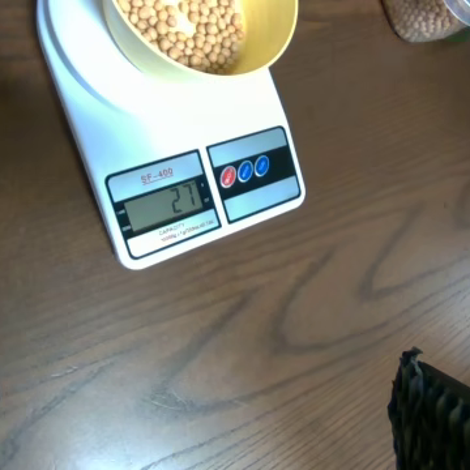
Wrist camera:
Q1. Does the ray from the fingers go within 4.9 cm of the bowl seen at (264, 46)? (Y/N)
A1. N

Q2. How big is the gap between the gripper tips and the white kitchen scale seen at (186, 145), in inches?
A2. Around 8.2 in to the white kitchen scale seen at (186, 145).

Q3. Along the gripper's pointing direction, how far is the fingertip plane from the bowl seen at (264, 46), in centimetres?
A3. Looks like 21.6 cm.

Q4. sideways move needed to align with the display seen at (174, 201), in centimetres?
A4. I'd say 1.5 cm to the left.

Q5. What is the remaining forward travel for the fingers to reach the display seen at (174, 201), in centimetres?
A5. Estimated 18.9 cm.

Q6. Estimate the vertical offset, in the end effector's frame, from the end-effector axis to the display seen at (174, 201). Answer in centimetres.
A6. For the arm to point straight at the display seen at (174, 201), its up/down shift in the gripper's own frame is 3.1 cm down.

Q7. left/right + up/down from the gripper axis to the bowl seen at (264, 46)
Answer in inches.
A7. The in-plane displacement from the gripper axis to the bowl seen at (264, 46) amounts to 1.6 in to the right and 2.4 in up.

